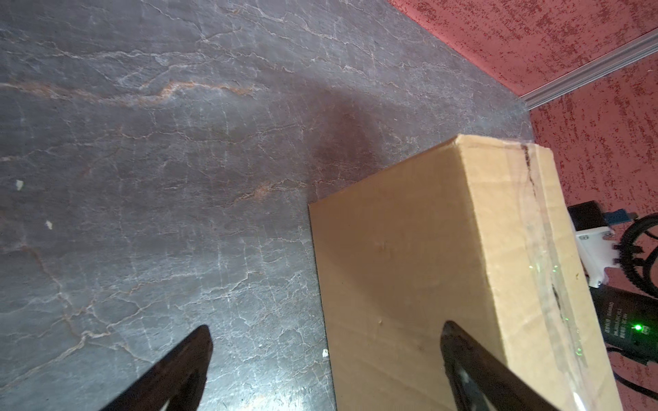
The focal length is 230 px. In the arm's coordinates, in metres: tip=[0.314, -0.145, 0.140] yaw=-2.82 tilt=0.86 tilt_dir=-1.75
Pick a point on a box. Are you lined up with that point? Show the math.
Box: at (444, 240)
Going straight down, the gripper lands at: (251, 302)
Error right in the image ≈ 0.065 m
Error up in the image ≈ 0.040 m
Image right, in the arm's axes = (cos(yaw), sin(yaw)) = (cos(-2.82), sin(-2.82)) = (-0.949, -0.316)
Image up, in the arm's axes = (-sin(yaw), cos(yaw)) = (0.316, -0.949)
Move = error right · image right + error up · image up = 0.065 · (-0.949, -0.316) + 0.040 · (0.316, -0.949) = (-0.049, -0.058) m
Goal = tip + move = (0.314, -0.145) + (-0.049, -0.058) = (0.265, -0.203) m
Length of the move = √((-0.049)² + (-0.058)²) = 0.076 m
Lined up (within 0.02 m)? 0.076 ≥ 0.02, so no
